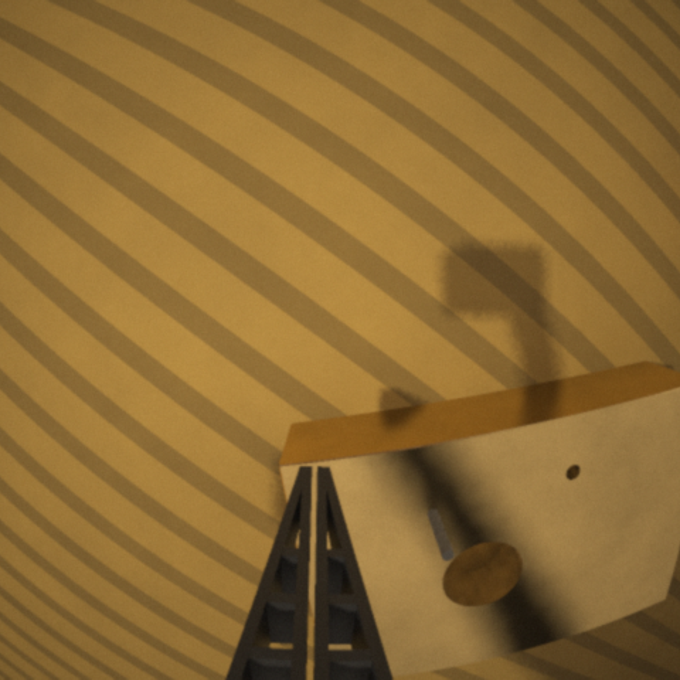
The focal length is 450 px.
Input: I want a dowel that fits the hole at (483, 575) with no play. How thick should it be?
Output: 3.6 cm
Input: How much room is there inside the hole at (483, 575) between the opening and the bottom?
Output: 2.5 cm
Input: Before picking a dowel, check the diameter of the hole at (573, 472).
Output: 0.7 cm
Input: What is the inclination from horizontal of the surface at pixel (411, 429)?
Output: 90°
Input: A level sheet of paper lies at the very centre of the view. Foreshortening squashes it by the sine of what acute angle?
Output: 81°
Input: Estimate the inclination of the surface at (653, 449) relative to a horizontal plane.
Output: 0°
